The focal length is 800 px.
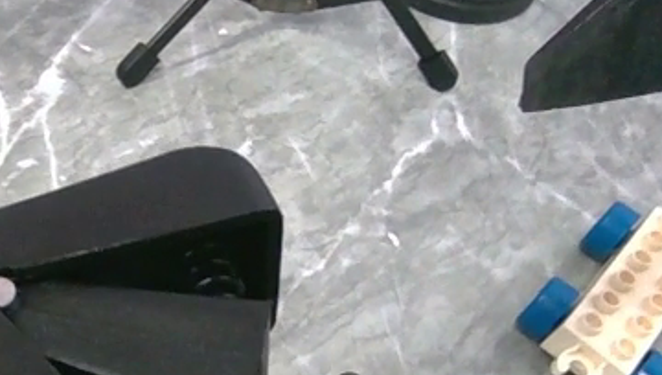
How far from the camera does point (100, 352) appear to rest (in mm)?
96

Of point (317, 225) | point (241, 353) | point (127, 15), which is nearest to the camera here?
point (241, 353)

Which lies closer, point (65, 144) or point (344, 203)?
point (65, 144)

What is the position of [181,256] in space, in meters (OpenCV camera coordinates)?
(-0.020, 0.009, 0.105)

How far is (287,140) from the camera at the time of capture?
1.343 ft

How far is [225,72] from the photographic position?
0.43 metres

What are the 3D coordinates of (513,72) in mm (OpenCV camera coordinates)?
(99, -63, 490)

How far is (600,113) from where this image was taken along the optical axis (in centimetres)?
48.7

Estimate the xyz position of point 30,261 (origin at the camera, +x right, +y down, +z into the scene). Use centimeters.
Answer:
(-3.9, 0.9, 10.0)

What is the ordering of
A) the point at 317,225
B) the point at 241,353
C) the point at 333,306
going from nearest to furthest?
the point at 241,353 < the point at 333,306 < the point at 317,225

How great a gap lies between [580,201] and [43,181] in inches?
10.58

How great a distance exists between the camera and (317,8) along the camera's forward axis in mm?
447

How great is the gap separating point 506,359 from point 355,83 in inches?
6.67

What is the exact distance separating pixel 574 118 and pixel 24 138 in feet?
0.97

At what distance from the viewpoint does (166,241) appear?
0.339 ft

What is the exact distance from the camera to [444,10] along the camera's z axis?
0.50 m

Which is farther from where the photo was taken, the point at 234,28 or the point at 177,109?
the point at 234,28

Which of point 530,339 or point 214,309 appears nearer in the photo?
point 214,309

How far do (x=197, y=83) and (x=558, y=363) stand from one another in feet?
0.72

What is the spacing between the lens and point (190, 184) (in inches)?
4.29

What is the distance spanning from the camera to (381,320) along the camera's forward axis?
35.6 cm

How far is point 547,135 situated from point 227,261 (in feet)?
1.24

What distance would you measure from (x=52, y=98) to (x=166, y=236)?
30.9 cm
